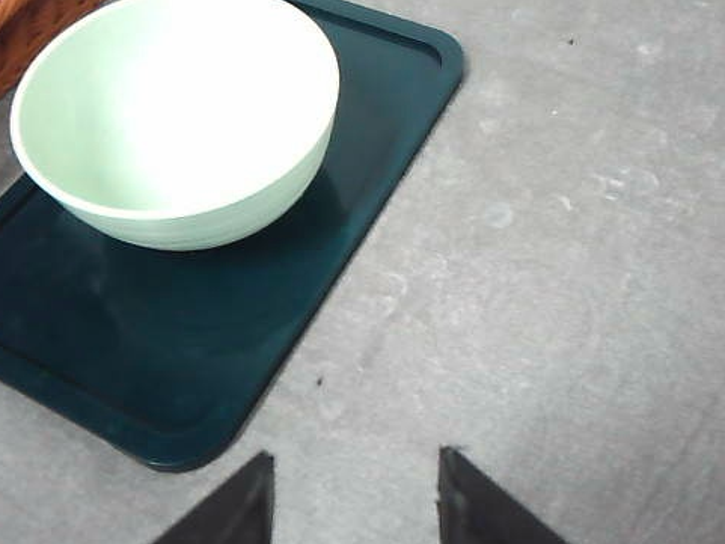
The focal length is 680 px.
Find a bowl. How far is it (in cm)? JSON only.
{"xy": [171, 118], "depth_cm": 32.6}
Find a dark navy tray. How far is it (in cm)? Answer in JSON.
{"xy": [154, 347], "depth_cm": 28.5}
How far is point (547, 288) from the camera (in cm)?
29.7
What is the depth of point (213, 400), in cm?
27.2
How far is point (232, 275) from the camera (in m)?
0.302
